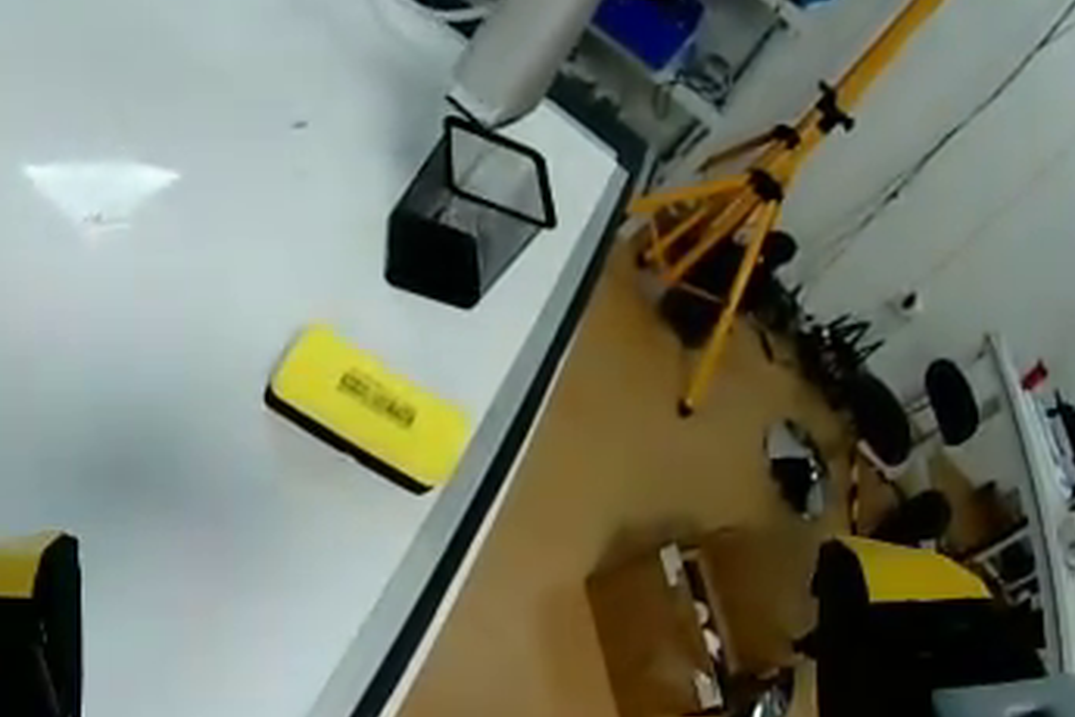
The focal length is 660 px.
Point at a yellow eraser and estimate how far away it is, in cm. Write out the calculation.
Location: (409, 434)
Edges: (283, 359), (456, 464)
Size in pixels = sqrt((456 - 283)**2 + (464 - 359)**2) = 202 px
Physical size ~ 11.1 cm
Depth = focal length * physical size / size in pixels = 660 * 11.1 / 202 = 36.3 cm
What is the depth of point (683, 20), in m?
1.81
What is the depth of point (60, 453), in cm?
26.8
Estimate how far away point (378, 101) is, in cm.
58.0
